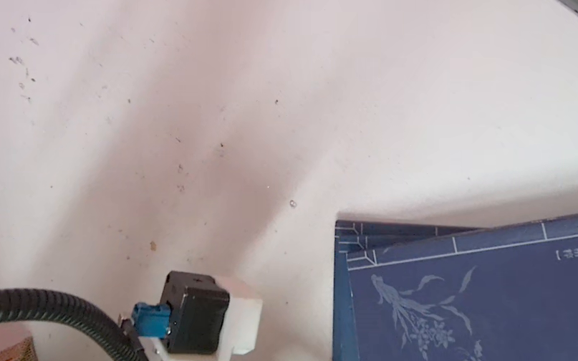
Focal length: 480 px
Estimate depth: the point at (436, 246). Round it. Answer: 30 cm from the camera.
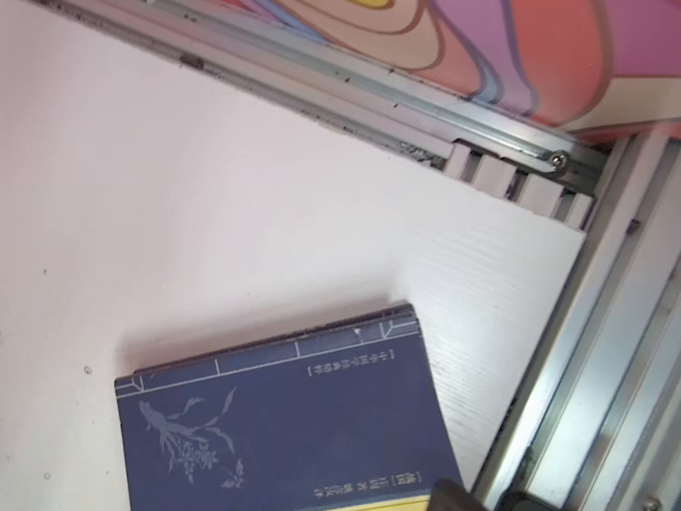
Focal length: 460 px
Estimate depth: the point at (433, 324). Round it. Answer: 32 cm from the camera.
